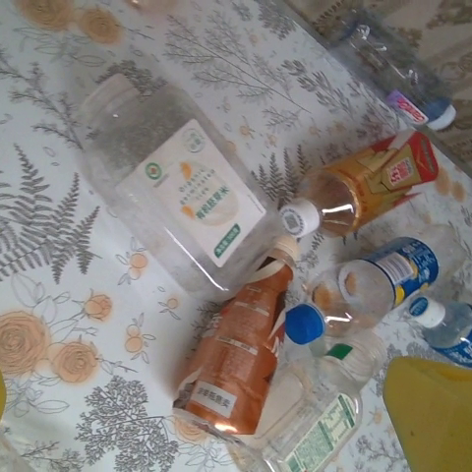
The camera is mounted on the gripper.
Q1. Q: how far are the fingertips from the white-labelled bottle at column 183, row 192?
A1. Measured from the fingertips, the white-labelled bottle at column 183, row 192 is 17.3 centimeters away.

